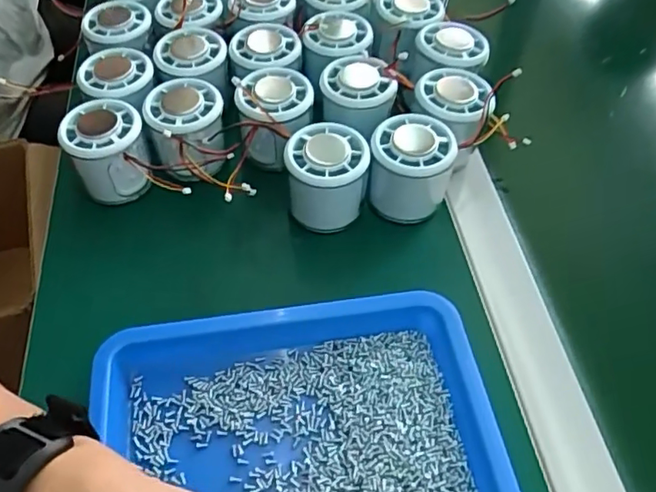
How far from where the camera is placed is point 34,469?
0.736 feet

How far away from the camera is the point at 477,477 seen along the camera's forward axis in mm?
315

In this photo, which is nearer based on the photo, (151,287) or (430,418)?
(430,418)

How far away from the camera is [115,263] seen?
18.26 inches

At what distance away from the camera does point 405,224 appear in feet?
1.390

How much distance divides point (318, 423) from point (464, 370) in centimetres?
9.2

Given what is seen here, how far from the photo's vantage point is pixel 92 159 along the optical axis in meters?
0.392

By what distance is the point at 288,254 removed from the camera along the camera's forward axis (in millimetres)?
438

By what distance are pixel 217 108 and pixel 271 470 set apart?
0.813 feet

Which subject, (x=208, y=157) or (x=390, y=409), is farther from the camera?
(x=208, y=157)

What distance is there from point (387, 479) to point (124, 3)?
0.430 m

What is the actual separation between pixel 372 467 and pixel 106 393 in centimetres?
16.1

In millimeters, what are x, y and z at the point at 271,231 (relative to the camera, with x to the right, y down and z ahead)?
(-43, -11, 432)

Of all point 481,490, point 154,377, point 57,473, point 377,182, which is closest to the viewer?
point 57,473

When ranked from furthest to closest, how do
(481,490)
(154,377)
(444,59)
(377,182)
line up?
1. (444,59)
2. (377,182)
3. (154,377)
4. (481,490)

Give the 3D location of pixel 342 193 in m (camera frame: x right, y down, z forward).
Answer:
(0.010, -0.035, 0.382)

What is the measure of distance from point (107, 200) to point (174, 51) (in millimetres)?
127

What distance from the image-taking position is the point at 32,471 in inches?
8.80

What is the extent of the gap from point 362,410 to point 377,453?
0.082ft

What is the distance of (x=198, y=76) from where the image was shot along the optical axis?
1.417 ft

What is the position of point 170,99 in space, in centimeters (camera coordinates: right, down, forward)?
(-11.6, -10.8, 41.9)

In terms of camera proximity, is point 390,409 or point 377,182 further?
point 377,182

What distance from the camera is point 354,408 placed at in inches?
13.24
